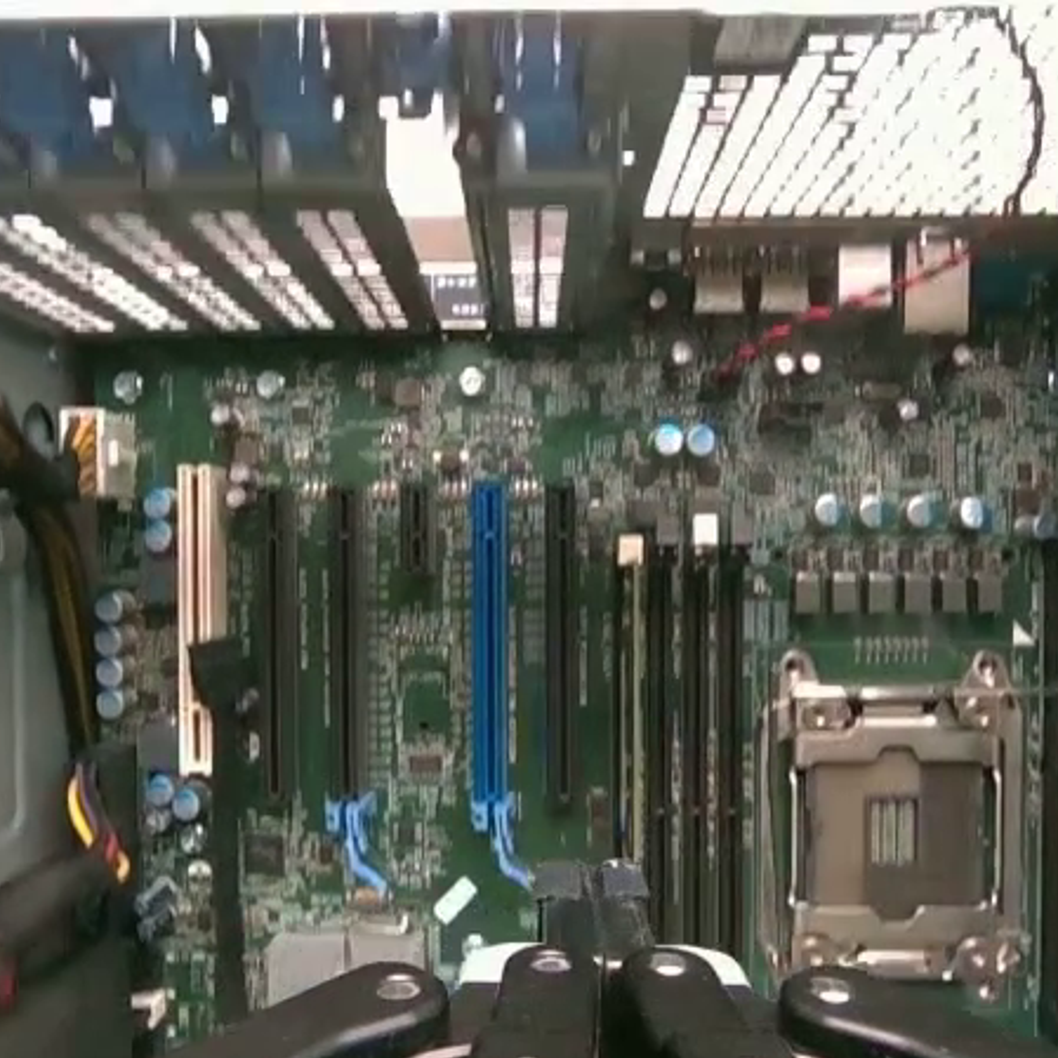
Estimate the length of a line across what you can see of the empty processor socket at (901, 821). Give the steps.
True size: about 8.3 cm
Opposite edges: (899, 686), (905, 976)
Apparent size = sqrt((905 - 899)^2 + (976 - 686)^2) = 290 px
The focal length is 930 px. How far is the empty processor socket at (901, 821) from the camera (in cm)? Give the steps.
Distance from the camera = focal length * true size / apparent size = 930 * 8.3 / 290 = 26.6 cm
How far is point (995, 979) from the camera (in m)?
0.267
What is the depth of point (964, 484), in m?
0.268
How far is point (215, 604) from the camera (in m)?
0.261
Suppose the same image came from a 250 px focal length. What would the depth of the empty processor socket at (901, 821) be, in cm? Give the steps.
Distance from the camera = focal length * true size / apparent size = 250 * 8.3 / 290 = 7.2 cm
